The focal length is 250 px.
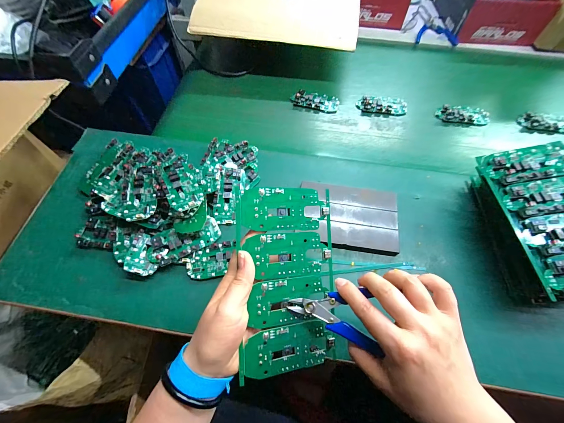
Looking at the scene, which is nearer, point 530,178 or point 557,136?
point 530,178

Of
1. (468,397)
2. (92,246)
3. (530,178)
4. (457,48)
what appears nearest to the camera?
(468,397)

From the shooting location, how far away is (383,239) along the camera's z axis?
13.96 inches

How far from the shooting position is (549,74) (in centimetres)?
56.2

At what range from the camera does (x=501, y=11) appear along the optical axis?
52.1 cm

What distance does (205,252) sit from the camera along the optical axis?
0.35 m

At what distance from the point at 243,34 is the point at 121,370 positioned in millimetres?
695

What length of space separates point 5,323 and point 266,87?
2.259 ft

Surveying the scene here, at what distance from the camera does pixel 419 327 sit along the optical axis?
0.20 m

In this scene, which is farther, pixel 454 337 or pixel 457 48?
pixel 457 48

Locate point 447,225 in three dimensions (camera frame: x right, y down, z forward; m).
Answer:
(0.249, 0.020, 0.376)

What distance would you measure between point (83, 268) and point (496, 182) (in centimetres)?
56.6

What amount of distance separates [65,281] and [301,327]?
0.32 metres

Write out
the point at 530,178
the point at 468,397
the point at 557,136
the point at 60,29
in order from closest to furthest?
1. the point at 468,397
2. the point at 530,178
3. the point at 557,136
4. the point at 60,29

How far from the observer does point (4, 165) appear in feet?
1.53

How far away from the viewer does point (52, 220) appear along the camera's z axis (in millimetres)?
380

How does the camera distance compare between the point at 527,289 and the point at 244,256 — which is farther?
the point at 527,289

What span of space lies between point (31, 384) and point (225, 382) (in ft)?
1.77

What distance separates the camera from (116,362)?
478 millimetres

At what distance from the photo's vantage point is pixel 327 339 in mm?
279

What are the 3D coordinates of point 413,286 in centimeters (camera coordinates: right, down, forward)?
(11.5, 6.5, 22.0)

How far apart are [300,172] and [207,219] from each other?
17.1 cm

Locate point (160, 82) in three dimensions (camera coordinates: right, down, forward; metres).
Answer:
(-0.343, -0.364, 0.716)
